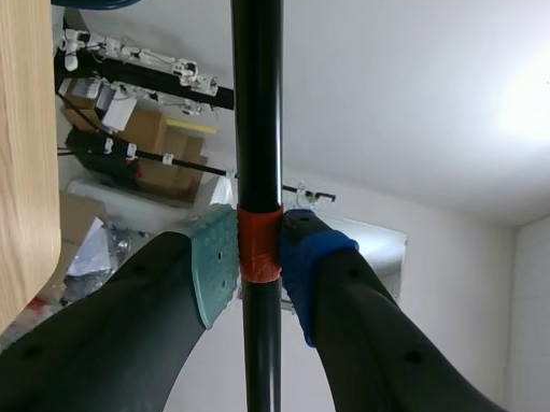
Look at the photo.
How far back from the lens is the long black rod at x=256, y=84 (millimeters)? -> around 106 mm
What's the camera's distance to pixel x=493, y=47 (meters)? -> around 1.344 m
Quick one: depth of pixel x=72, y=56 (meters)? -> around 1.701 m
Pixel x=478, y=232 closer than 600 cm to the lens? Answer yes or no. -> yes
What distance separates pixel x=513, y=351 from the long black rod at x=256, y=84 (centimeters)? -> around 297.2 cm
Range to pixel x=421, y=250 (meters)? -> around 2.752 m
